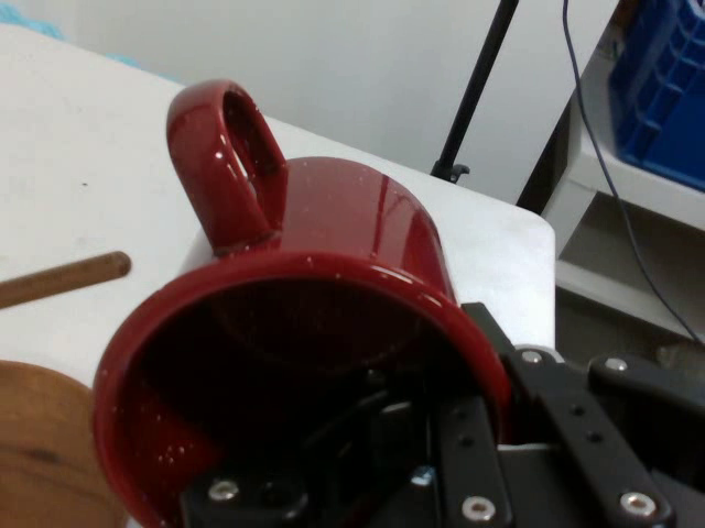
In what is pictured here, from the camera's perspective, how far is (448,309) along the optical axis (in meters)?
0.130

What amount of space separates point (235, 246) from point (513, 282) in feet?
1.502

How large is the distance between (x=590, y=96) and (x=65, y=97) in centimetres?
88.2

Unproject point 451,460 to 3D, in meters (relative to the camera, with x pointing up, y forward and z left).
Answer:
(-0.031, 0.106, -0.015)

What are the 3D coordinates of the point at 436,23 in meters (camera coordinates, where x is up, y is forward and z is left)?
(0.330, 0.920, -0.115)

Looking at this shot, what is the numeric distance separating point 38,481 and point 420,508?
262 mm

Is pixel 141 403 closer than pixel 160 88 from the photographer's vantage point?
Yes

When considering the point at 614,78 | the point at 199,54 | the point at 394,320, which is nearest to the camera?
the point at 394,320

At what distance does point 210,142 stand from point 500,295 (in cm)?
44.2

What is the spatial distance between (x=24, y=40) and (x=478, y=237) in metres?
0.471

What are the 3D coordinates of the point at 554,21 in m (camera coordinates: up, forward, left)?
(0.314, 0.870, -0.261)

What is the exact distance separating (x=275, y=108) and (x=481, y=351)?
3.092 feet

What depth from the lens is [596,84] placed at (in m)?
1.202

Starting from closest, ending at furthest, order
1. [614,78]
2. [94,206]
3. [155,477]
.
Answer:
[155,477]
[94,206]
[614,78]

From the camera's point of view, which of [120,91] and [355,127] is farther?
[355,127]

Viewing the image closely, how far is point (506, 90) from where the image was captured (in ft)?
3.085

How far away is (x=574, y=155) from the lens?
3.332 ft

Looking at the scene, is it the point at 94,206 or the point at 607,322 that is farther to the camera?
the point at 607,322

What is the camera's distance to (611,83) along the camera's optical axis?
1.190m

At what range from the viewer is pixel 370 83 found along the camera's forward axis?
0.987 m

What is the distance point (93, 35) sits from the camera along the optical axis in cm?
97.5

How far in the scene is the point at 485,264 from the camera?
0.572 m

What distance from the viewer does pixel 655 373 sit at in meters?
0.140
